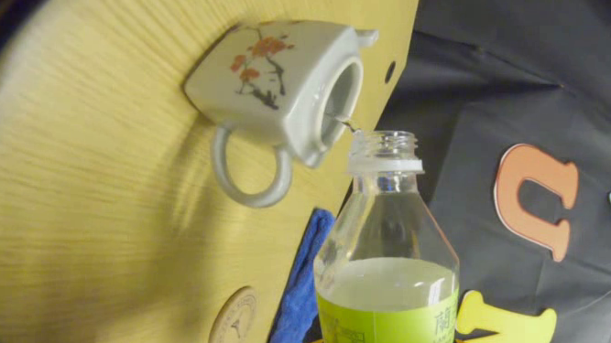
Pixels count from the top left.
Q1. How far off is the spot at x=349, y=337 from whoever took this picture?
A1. The spot at x=349, y=337 sits about 94 millimetres away.

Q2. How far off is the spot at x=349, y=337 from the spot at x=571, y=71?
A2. About 1097 millimetres.

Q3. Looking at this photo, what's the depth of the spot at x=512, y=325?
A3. I'd estimate 483 millimetres.

